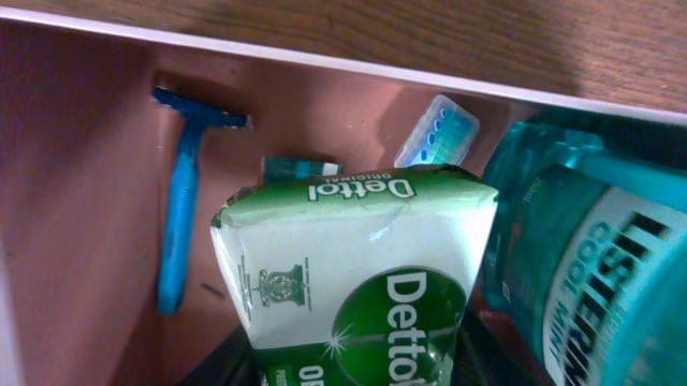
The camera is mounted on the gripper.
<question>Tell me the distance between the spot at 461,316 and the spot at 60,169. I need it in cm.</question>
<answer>Approx. 12.2 cm.</answer>
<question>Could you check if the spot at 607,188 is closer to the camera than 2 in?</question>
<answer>No.</answer>
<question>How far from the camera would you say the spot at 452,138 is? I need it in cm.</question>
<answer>Approx. 14.5 cm.</answer>
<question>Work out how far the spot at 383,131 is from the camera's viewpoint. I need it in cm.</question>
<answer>Approx. 15.6 cm.</answer>
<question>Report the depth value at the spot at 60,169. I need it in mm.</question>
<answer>Approx. 108 mm.</answer>
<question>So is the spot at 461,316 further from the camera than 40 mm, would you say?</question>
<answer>Yes.</answer>
